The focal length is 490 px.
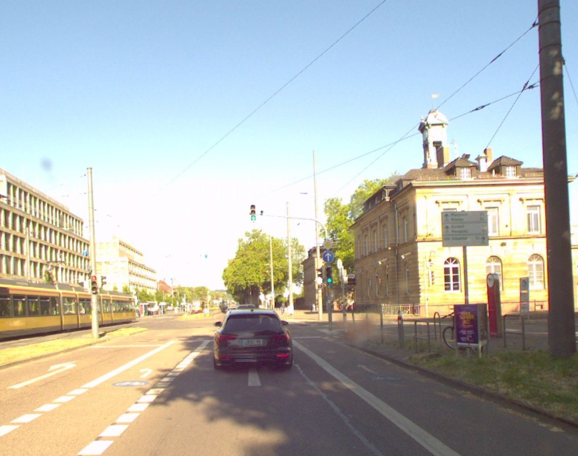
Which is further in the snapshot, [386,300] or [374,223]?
[374,223]

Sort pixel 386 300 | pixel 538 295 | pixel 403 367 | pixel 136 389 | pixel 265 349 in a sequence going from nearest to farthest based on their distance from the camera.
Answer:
pixel 136 389 → pixel 265 349 → pixel 403 367 → pixel 538 295 → pixel 386 300

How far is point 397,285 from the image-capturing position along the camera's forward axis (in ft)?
146

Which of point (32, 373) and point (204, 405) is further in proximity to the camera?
point (32, 373)

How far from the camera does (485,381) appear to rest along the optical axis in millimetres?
8248

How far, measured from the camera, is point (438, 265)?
1562 inches

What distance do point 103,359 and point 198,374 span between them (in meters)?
4.80

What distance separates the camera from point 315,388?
865 cm

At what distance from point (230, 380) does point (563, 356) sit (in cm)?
666

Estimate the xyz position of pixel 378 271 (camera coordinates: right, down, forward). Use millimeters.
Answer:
(8508, 4348, 48668)

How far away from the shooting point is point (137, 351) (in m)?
16.0

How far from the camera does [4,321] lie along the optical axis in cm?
2328

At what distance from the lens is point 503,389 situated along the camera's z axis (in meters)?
7.46

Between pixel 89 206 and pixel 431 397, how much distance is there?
21168 millimetres

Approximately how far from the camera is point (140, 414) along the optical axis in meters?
6.30

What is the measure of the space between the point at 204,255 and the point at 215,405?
31.3 metres

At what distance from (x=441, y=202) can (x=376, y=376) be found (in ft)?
107

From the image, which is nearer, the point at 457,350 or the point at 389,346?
the point at 457,350

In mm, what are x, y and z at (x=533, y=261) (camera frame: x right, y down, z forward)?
(19057, 2824, 40798)

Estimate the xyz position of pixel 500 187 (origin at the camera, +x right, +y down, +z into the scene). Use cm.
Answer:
(1632, -284, 4127)

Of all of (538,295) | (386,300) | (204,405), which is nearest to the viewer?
(204,405)

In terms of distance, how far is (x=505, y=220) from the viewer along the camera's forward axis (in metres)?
40.9

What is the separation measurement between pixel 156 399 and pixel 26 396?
7.74 feet
